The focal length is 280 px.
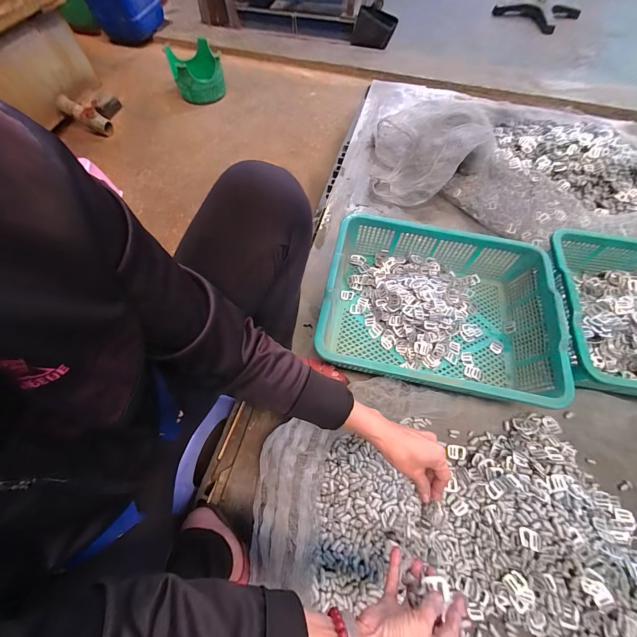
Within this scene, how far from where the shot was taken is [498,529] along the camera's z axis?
0.471 metres

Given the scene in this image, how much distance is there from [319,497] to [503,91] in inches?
76.32

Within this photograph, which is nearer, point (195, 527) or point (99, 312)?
point (99, 312)

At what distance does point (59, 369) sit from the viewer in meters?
0.155

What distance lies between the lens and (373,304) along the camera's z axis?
0.678 meters

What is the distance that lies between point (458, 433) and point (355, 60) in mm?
1830

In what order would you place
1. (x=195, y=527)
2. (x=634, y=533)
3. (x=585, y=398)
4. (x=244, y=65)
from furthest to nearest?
(x=244, y=65) → (x=585, y=398) → (x=634, y=533) → (x=195, y=527)

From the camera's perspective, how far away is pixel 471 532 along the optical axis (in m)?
0.485

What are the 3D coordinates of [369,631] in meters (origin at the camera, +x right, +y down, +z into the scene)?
(0.053, 0.323, 0.288)

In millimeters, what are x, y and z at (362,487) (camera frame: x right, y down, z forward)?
(77, 293, 486)

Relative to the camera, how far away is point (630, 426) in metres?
0.576

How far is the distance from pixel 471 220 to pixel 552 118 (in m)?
0.491

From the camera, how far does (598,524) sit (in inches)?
18.51

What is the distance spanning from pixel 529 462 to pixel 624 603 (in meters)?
0.205

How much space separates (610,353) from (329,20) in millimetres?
2188

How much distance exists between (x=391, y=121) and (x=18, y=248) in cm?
106.4

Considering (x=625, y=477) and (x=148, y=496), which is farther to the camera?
(x=625, y=477)

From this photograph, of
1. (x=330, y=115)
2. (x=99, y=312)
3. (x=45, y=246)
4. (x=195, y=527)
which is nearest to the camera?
(x=45, y=246)

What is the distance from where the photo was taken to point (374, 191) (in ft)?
2.857

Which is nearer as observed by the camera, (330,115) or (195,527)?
(195,527)

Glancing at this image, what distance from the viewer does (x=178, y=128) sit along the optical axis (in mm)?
1282

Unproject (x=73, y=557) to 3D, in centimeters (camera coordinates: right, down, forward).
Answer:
(-22.6, 22.0, 25.8)

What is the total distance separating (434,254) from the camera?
28.10 inches
